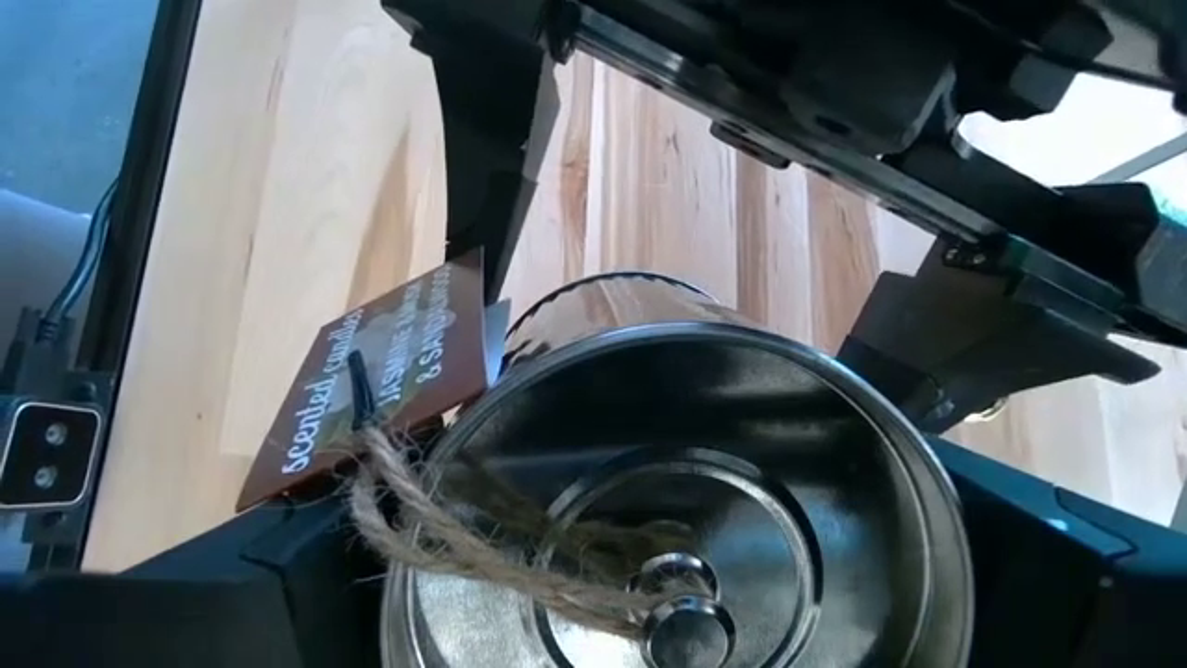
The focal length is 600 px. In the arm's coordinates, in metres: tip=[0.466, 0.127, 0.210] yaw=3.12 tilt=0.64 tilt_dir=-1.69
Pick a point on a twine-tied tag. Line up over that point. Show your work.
Twine-tied tag: at (379, 377)
Going straight down, the gripper lands at: (662, 436)
Gap right in the image ≈ -0.049 m
Gap up in the image ≈ 0.009 m
Image right, in the arm's axes = (cos(yaw), sin(yaw)) = (cos(3.12), sin(3.12)) = (-1.000, 0.022)
Image up, in the arm's axes = (-sin(yaw), cos(yaw)) = (-0.022, -1.000)
Move = gap right × image right + gap up × image up = -0.049 × (-1.000, 0.022) + 0.009 × (-0.022, -1.000) = (0.049, -0.010) m
Goal = tip + move = (0.466, 0.127) + (0.049, -0.010) = (0.515, 0.117) m
Distance to move = √(0.049² + (-0.010)²) = 0.050 m
Lined up before moving (within 0.02 m)? 0.050 ≥ 0.02, so no
